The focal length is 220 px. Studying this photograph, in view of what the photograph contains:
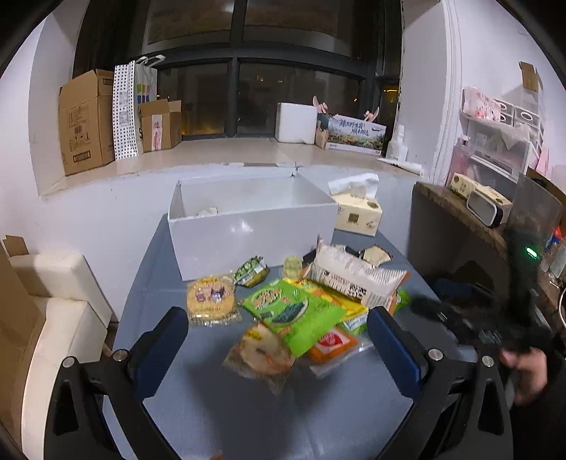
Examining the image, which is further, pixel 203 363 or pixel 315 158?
pixel 315 158

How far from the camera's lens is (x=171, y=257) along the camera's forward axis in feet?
1.315

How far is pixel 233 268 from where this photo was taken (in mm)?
370

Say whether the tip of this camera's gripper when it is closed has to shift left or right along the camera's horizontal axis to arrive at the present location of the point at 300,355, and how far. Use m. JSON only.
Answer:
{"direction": "right", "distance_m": 0.022}

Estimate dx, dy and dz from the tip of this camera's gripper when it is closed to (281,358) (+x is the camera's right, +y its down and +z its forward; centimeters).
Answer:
(0.4, 9.9, 10.2)

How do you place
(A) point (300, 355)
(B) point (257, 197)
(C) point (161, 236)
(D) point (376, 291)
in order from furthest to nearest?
(B) point (257, 197), (C) point (161, 236), (D) point (376, 291), (A) point (300, 355)

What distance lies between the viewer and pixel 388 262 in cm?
43.2

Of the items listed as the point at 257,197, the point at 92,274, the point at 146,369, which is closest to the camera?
the point at 146,369

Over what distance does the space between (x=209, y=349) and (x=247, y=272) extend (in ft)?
0.447

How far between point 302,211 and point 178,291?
0.806 ft

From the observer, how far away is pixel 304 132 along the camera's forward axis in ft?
2.800

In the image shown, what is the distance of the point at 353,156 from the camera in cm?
76.9

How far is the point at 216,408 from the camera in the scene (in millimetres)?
188

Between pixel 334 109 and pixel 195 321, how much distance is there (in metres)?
1.173

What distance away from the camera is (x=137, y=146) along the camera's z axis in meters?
0.644

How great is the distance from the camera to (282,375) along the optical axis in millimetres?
227

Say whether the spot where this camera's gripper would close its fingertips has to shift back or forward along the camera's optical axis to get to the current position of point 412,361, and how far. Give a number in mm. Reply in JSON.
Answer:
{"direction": "back", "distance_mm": 69}

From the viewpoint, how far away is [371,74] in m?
0.826

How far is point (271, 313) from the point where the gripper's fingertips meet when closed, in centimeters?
14.2

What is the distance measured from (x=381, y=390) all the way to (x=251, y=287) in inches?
10.08

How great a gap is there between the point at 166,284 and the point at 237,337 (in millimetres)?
164

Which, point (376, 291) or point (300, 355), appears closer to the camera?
point (300, 355)

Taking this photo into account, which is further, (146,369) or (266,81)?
(266,81)

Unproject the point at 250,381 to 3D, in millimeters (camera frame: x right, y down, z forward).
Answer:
(-33, 163, 222)

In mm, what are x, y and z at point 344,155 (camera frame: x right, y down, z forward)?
(251, -344, 757)

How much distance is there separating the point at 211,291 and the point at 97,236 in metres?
0.557

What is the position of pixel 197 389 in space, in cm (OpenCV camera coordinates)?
(-9.6, 17.0, 20.4)
